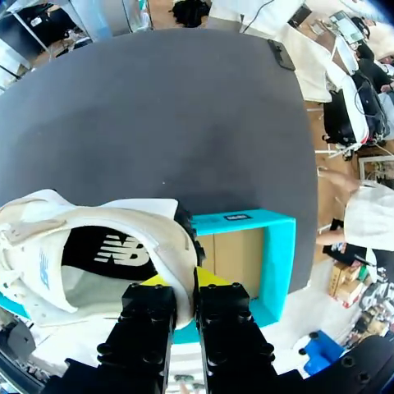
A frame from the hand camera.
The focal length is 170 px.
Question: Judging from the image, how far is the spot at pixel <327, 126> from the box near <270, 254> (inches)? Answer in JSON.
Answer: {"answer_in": 40.8}

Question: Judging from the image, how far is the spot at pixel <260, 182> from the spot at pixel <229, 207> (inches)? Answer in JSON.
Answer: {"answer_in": 4.4}

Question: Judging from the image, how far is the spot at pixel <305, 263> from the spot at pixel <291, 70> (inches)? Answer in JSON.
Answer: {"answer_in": 28.0}

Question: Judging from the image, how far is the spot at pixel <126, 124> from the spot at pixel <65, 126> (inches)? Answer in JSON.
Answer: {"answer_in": 8.0}

